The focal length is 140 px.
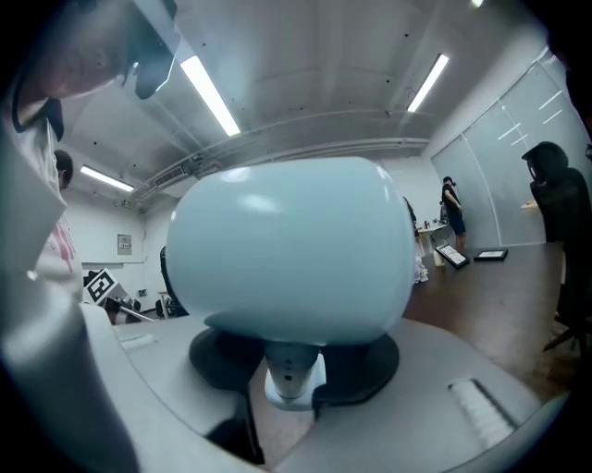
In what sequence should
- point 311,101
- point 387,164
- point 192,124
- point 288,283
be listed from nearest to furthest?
1. point 288,283
2. point 192,124
3. point 311,101
4. point 387,164

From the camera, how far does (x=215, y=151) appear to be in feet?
8.14

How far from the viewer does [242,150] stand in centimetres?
263.1

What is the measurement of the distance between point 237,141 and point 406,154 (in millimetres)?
4020

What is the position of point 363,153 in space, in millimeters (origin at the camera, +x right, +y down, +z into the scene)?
(1562, -1821, 2872)

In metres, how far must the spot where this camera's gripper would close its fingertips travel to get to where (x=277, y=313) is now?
0.06

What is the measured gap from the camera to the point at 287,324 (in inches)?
1.97

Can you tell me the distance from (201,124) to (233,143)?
0.76 meters

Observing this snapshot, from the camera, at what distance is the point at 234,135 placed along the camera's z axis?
69.98 inches

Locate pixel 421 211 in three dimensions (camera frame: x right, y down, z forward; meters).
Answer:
(2.741, -0.437, 2.462)

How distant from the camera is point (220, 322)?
0.181ft

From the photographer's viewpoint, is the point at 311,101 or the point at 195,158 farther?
the point at 311,101

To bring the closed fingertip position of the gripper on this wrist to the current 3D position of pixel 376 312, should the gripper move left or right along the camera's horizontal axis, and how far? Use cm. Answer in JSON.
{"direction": "right", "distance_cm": 3.8}

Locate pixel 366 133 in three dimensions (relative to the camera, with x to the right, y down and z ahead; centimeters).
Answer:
(165.0, -230.2, 270.0)

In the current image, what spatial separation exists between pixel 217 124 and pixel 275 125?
121.1 cm

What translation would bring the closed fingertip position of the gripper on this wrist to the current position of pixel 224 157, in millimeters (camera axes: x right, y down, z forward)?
(-1549, -1633, 2500)

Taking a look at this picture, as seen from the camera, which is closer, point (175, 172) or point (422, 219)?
point (175, 172)

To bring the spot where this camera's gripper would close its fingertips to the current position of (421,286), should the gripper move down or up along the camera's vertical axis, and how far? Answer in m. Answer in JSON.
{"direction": "down", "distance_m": 0.172}

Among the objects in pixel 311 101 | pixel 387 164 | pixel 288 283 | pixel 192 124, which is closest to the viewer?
pixel 288 283

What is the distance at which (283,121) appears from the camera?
187.9cm

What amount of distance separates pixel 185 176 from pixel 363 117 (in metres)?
4.03

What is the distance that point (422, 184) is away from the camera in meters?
2.53

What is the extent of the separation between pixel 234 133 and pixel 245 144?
89.2 cm

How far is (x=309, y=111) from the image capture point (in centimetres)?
243.7

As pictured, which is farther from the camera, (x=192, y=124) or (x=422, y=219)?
(x=422, y=219)

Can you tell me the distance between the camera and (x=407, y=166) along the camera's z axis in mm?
2685

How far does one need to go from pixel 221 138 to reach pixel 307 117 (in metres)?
1.82
